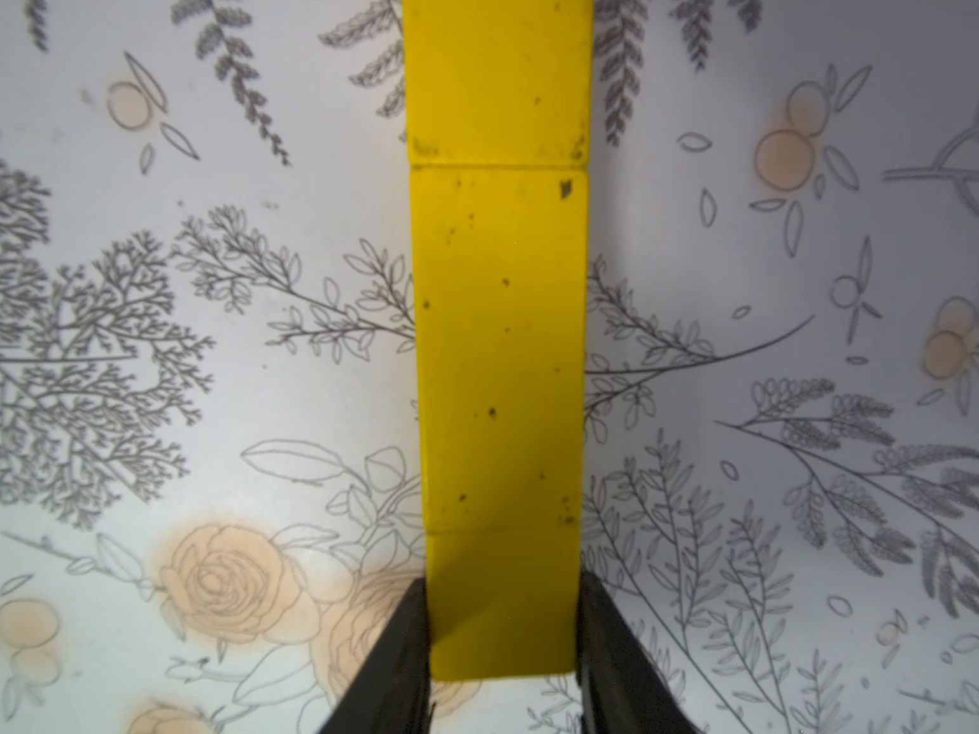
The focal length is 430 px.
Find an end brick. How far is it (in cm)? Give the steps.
Position in the image: (500, 347)
Opposite edges: (499, 168), (499, 675)
Size in the image = 675 - 168 = 507 px
Real size ≈ 9.0 cm
Distance from the camera = focal length * real size / size in the image = 430 * 9.0 / 507 = 7.6 cm
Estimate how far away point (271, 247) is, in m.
0.085
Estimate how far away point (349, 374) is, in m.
0.090
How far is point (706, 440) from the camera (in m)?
0.099
